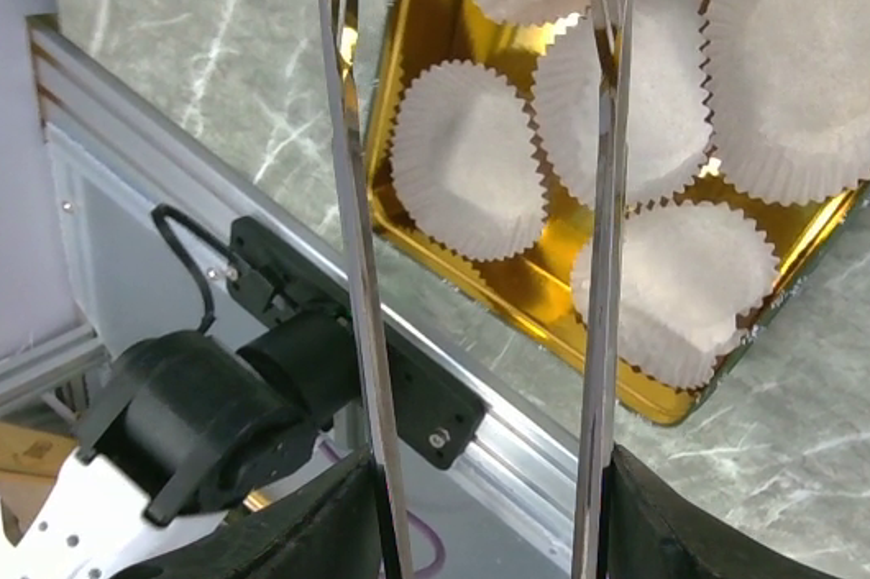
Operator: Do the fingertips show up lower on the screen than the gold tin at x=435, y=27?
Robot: yes
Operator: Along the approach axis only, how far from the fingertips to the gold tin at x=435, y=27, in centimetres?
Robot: around 17.8 centimetres
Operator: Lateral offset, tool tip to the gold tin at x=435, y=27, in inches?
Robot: left: 1.1 inches
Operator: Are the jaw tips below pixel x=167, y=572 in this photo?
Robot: no
